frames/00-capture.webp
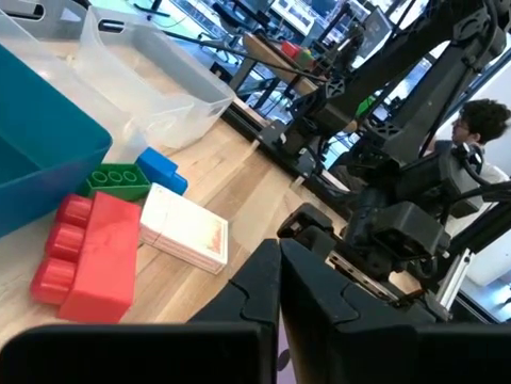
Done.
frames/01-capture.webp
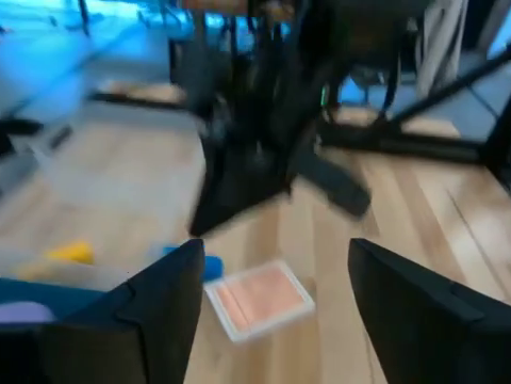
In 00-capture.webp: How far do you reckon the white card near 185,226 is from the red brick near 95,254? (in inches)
4.2 inches

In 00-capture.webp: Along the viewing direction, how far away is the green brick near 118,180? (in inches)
12.4 inches

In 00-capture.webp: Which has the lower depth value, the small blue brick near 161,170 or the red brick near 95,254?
the red brick

